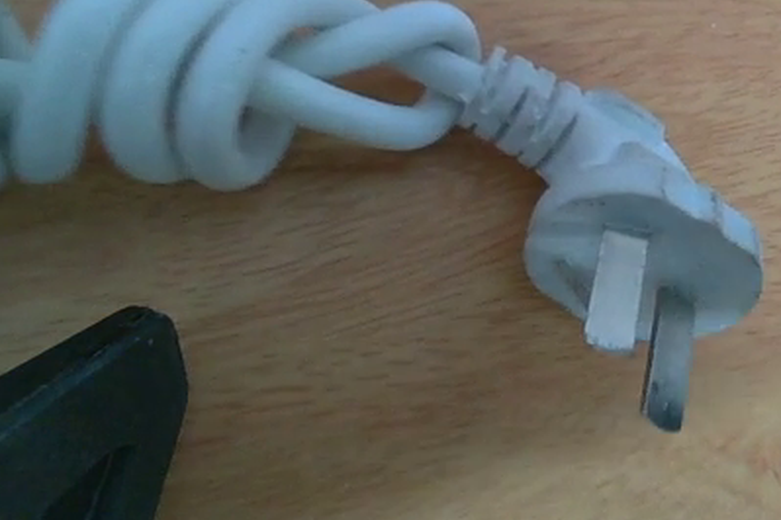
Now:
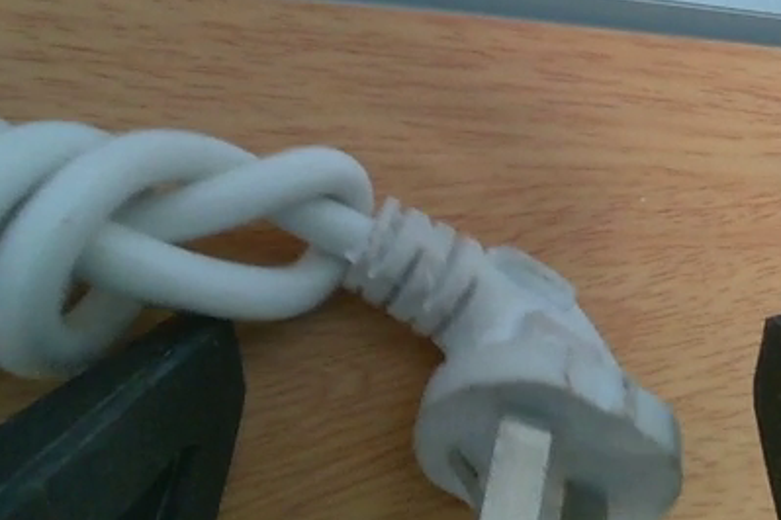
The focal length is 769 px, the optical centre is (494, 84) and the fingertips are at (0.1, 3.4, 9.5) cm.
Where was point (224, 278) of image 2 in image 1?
[363, 111]
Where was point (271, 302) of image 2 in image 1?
[401, 134]
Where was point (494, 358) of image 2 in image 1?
[597, 176]
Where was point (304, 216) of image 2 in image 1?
[420, 62]
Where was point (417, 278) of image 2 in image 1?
[525, 115]
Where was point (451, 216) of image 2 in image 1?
[541, 45]
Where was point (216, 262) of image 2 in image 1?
[356, 97]
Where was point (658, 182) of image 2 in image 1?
[727, 10]
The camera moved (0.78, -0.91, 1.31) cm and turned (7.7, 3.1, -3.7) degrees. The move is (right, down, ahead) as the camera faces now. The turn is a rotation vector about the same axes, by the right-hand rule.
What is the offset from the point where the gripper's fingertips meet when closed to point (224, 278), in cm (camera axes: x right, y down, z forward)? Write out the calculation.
Same point in image 1: (363, 111)
Lens distortion: small
With the camera's turn undone = (363, 111) rotated by (-7.7, -3.1, 3.7) degrees = (313, 206)
Shift in x = 313 - 224 = 89 px
Pixels from centre = 313 - 494 = -181 px
Depth = (focal length * move right - pixels from centre * move ahead) / shift = (769 * 0.78 - (-181) * 1.31) / 89 = (599.82 - (-237.11)) / 89 = 836.93 / 89 = 9.4 cm
Right of the camera = (x - centre x) * depth / focal length = (224 - 494) * 9.4 / 769 = -3.3 cm
Down from the camera = (y - centre y) * depth / focal length = (278 - 84) * 9.4 / 769 = 2.4 cm
Offset = (right, down, depth) - fingertips = (-3.3, 2.4, 9.4) - (0.1, 3.4, 9.5) = (-3.4, -1.0, -0.1) cm
Between the fingers? maybe
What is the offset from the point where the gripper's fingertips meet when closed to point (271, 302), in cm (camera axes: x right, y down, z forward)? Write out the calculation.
Same point in image 1: (401, 134)
Lens distortion: small
With the camera's turn undone = (401, 134) rotated by (-7.7, -3.1, 3.7) degrees = (350, 232)
Shift in x = 350 - 271 = 79 px
Pixels from centre = 350 - 494 = -144 px
Depth = (focal length * move right - pixels from centre * move ahead) / shift = (769 * 0.78 - (-144) * 1.31) / 79 = (599.82 - (-188.64)) / 79 = 788.46 / 79 = 10.0 cm
Right of the camera = (x - centre x) * depth / focal length = (271 - 494) * 10.0 / 769 = -2.9 cm
Down from the camera = (y - centre y) * depth / focal length = (302 - 84) * 10.0 / 769 = 2.8 cm
Offset = (right, down, depth) - fingertips = (-2.9, 2.8, 10.0) - (0.1, 3.4, 9.5) = (-3.0, -0.6, 0.5) cm
Between the fingers? maybe
